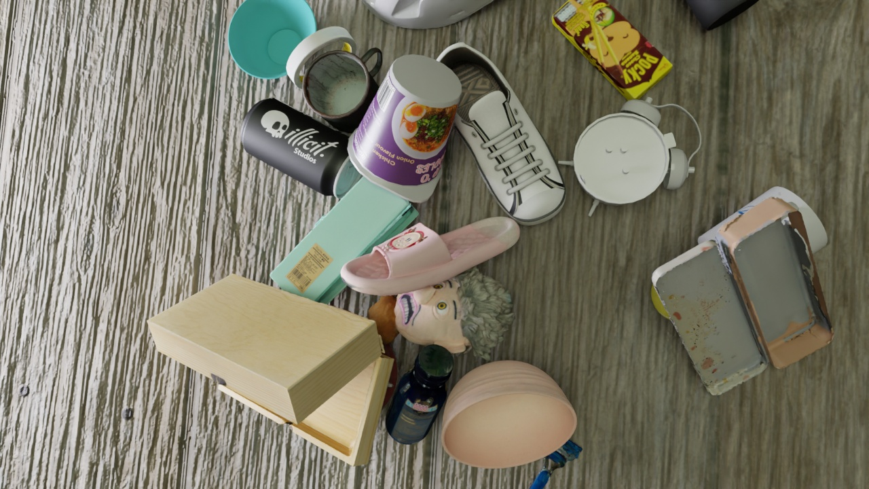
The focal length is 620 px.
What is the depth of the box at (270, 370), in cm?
71.1
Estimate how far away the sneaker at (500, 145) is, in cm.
74.5
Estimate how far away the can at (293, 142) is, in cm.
79.2
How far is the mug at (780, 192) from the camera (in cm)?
67.6
